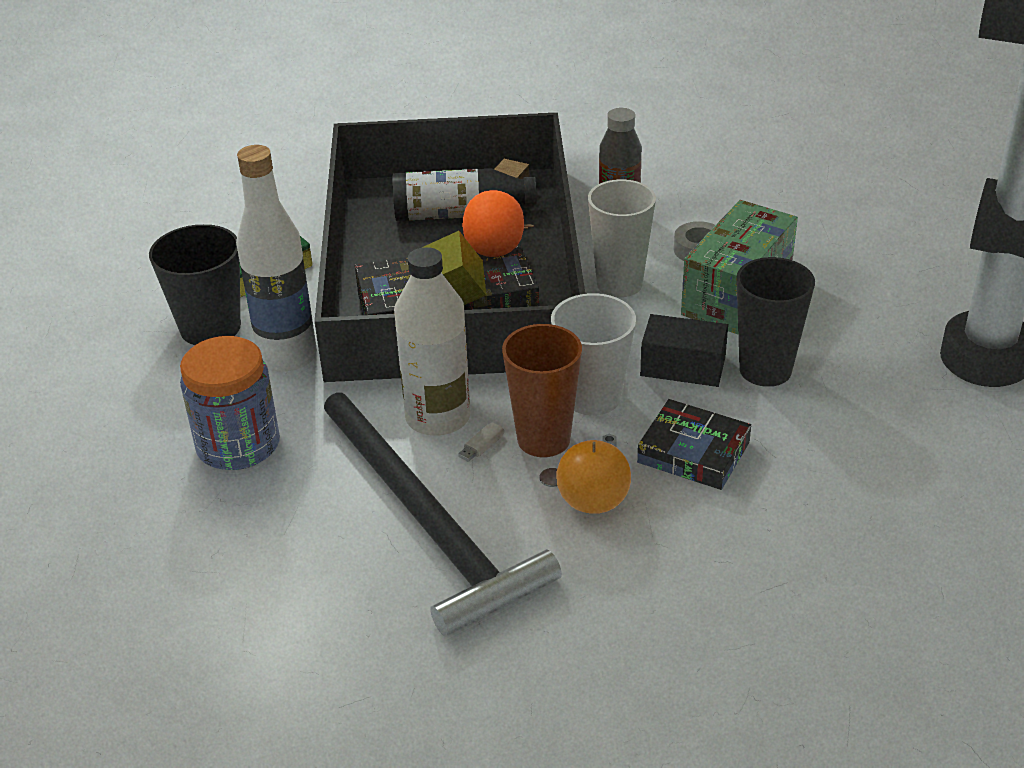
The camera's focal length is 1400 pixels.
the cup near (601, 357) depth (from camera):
1.27 m
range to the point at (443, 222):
1.59 m
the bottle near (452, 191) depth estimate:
1.56 m
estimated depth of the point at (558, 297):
1.47 m
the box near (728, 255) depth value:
1.40 m
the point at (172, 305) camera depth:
1.40 m
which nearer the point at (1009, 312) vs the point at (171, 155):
The point at (1009, 312)
